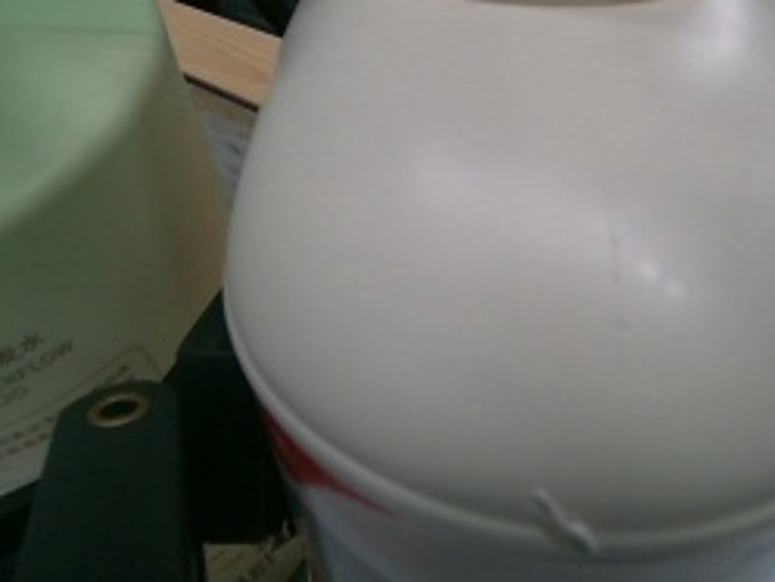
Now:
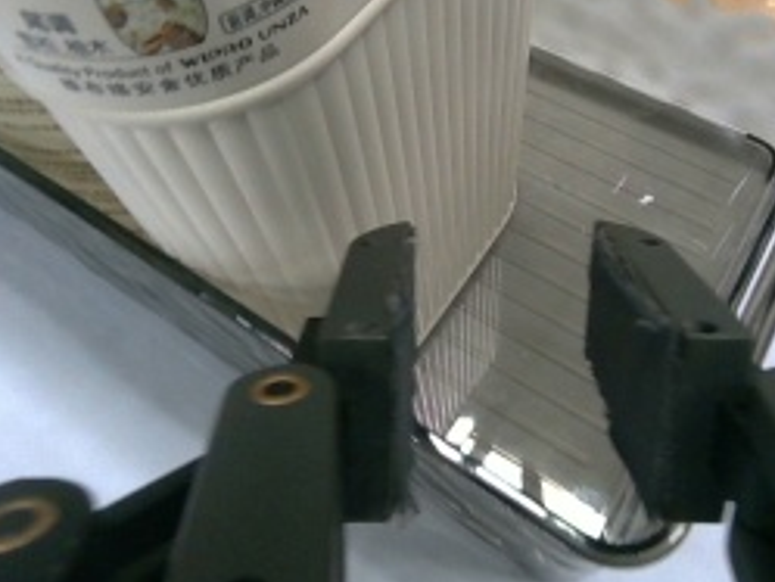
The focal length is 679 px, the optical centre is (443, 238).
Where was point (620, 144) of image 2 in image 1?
hidden
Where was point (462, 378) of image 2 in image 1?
out of view
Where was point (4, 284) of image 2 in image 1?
out of view
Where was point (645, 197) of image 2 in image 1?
hidden
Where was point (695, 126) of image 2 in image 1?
hidden
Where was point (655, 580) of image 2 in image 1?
out of view
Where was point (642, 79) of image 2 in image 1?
hidden
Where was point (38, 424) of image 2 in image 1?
out of view
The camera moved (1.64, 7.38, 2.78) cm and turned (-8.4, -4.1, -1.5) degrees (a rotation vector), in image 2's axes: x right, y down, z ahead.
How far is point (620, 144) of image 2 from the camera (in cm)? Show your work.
Match in image 1: hidden, so can't triangulate
Depth by eye ≈ 22.0 cm
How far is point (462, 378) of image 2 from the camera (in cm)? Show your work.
Match in image 1: out of view, so can't triangulate
Depth by eye ≈ 18.2 cm
